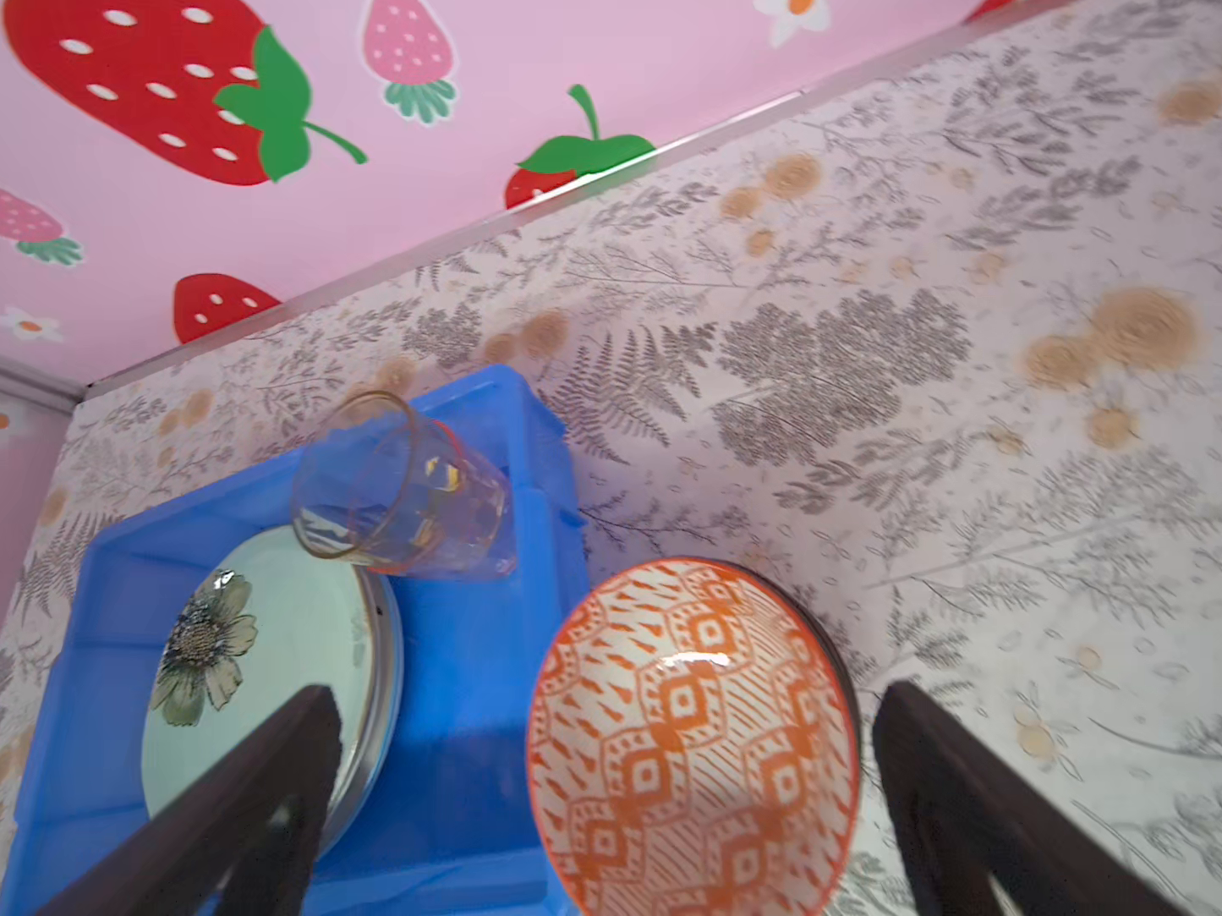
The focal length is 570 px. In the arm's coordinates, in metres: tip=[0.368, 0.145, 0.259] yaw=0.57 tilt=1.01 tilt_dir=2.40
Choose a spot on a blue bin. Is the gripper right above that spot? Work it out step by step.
Blue bin: pixel (440, 843)
Spot straight below the gripper: (760, 719)
Error right in the image ≈ -0.205 m
Error up in the image ≈ -0.058 m
Image right, in the arm's axes = (cos(yaw), sin(yaw)) = (cos(0.57), sin(0.57)) = (0.842, 0.540)
Image up, in the arm's axes = (-sin(yaw), cos(yaw)) = (-0.540, 0.842)
Move = error right × image right + error up × image up = -0.205 × (0.842, 0.540) + (-0.058) × (-0.540, 0.842) = (-0.141, -0.160) m
Goal = tip + move = (0.368, 0.145) + (-0.141, -0.160) = (0.227, -0.015) m
Length of the move = √((-0.141)² + (-0.160)²) = 0.213 m
Lined up (within 0.02 m)? 0.213 ≥ 0.02, so no
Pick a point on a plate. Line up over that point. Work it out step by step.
Plate: pixel (287, 622)
Spot straight below the gripper: (760, 719)
Error right in the image ≈ -0.327 m
Error up in the image ≈ 0.060 m
Image right, in the arm's axes = (cos(yaw), sin(yaw)) = (cos(0.57), sin(0.57)) = (0.842, 0.540)
Image up, in the arm's axes = (-sin(yaw), cos(yaw)) = (-0.540, 0.842)
Move = error right × image right + error up × image up = -0.327 × (0.842, 0.540) + 0.060 × (-0.540, 0.842) = (-0.308, -0.126) m
Goal = tip + move = (0.368, 0.145) + (-0.308, -0.126) = (0.060, 0.019) m
Length of the move = √((-0.308)² + (-0.126)²) = 0.333 m
Lined up to begin with (within 0.02 m)? 0.333 ≥ 0.02, so no
